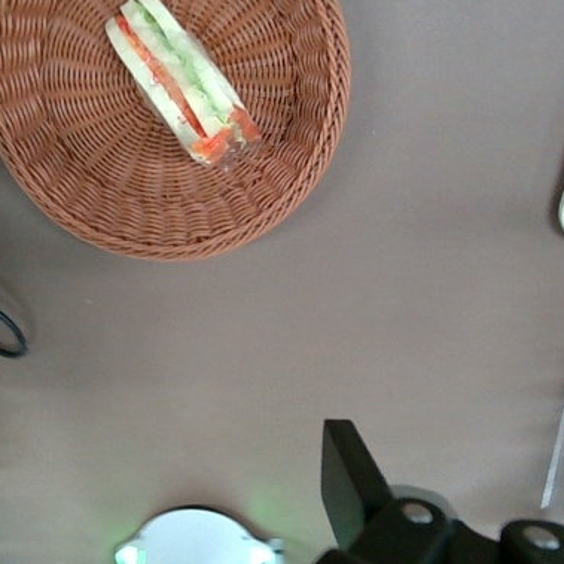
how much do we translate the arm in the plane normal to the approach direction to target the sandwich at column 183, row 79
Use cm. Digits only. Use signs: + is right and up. [0.2, 12.5]
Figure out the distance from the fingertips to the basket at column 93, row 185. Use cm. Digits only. 38.4
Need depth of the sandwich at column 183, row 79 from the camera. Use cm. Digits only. 40.4
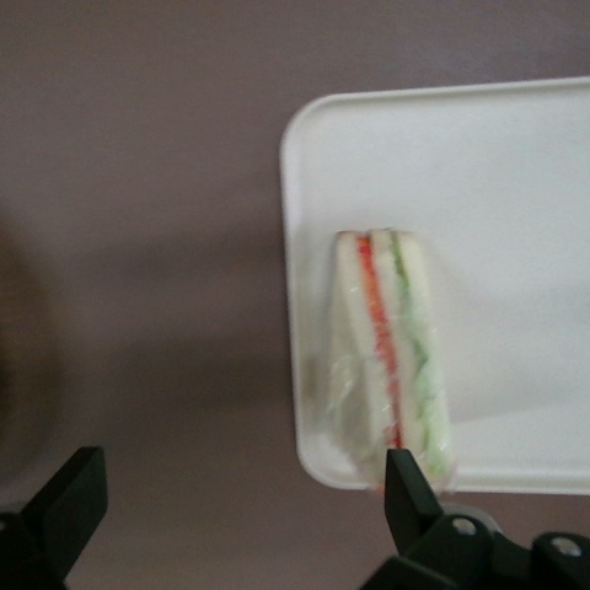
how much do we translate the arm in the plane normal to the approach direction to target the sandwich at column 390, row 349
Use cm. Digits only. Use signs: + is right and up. [7.0, 1.0]
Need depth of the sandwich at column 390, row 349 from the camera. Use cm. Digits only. 26.1
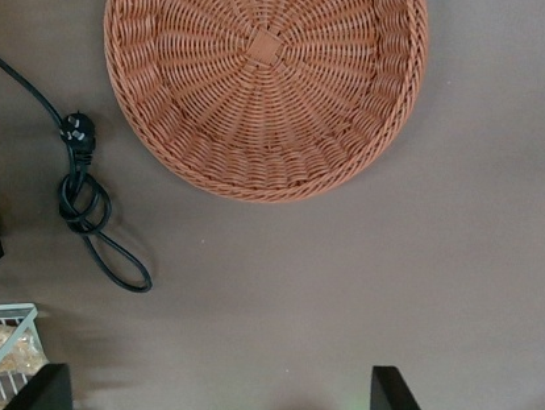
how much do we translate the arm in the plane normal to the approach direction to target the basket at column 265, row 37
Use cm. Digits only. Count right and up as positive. [1.6, 16.1]
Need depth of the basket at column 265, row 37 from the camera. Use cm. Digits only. 49.1
